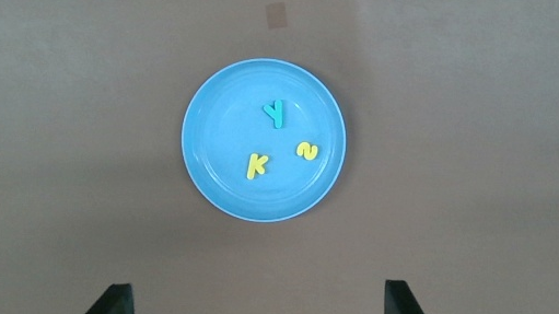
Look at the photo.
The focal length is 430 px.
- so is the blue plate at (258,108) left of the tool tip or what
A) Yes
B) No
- A
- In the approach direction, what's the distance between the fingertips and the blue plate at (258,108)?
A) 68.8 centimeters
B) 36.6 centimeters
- B
